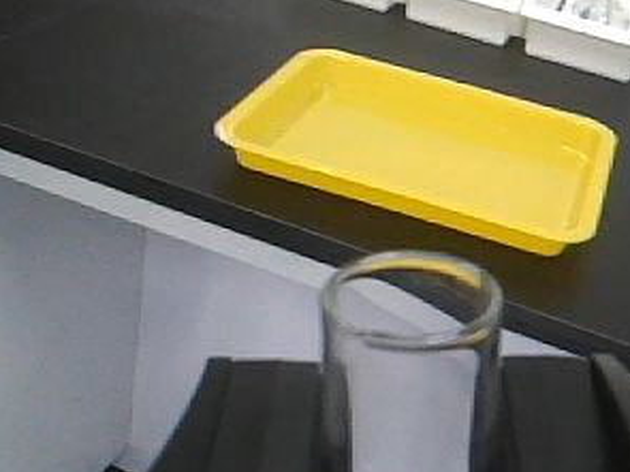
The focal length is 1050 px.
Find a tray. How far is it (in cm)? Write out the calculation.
Pixel: (470, 159)
Endpoints: (246, 97), (602, 196)
Size in the image = √((602 − 246)² + (196 − 97)²) = 370 px
Physical size ≈ 33.3 cm
Distance from the camera = focal length × physical size / size in the image = 1050 × 33.3 / 370 = 94.5 cm
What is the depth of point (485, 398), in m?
0.104
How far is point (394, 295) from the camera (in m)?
0.113
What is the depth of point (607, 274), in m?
0.856
